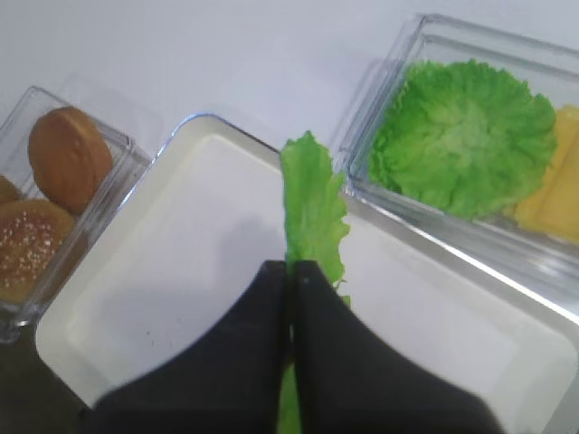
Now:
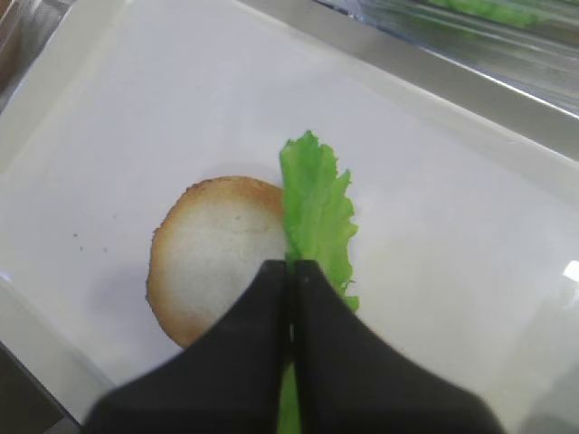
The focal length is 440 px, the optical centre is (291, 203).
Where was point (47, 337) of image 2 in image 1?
hidden
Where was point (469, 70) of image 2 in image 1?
[435, 242]
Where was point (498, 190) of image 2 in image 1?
[457, 322]
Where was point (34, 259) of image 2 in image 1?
[117, 354]
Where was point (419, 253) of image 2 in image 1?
hidden
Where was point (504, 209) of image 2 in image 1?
[461, 336]
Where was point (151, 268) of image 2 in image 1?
hidden
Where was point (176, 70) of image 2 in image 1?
[227, 212]
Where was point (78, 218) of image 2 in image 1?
[151, 323]
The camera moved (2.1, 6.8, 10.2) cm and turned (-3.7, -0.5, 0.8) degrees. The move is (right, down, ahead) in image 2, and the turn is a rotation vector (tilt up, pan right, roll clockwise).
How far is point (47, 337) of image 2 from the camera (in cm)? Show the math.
Match in image 1: hidden, so can't triangulate
Depth by eye ≈ 26.1 cm
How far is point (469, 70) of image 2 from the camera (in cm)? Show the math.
Match in image 1: (435, 242)
Lens distortion: small
With the camera's turn undone = (435, 242) rotated by (3.7, 0.5, -0.8) degrees = (439, 212)
Parallax in y = 212 - 70 = 142 px
Pixels from centre = 212 - 203 = 9 px
Depth = (focal length × move down - pixels from centre × move ahead) / parallax = (440 × 6.8 - 9 × 10.2) / 142 = (2992 - 91.8) / 142 = 2900.2 / 142 = 20.4 cm
